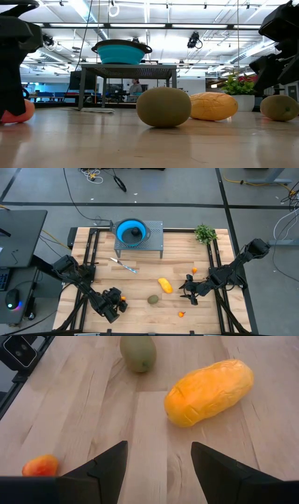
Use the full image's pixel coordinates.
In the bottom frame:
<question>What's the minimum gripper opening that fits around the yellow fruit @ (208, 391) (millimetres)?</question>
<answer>approx. 52 millimetres</answer>
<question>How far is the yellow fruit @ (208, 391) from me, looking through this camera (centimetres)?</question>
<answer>approx. 14.6 centimetres</answer>
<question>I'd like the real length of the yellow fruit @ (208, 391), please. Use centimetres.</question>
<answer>approx. 10.7 centimetres</answer>
